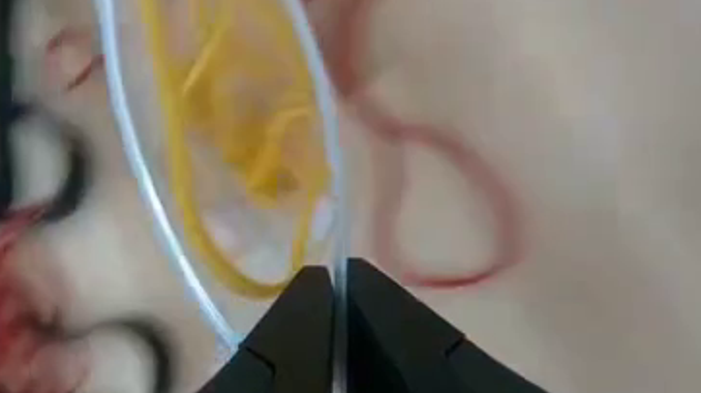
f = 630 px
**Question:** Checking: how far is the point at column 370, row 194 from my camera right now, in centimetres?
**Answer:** 20.5 centimetres

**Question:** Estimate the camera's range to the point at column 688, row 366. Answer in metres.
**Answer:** 0.171 metres

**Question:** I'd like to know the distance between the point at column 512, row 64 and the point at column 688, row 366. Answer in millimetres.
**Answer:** 91 millimetres

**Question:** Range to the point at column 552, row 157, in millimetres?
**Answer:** 183 millimetres

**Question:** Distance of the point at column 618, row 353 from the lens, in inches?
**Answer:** 7.0 inches

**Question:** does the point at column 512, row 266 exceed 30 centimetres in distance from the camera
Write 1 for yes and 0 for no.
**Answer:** 0

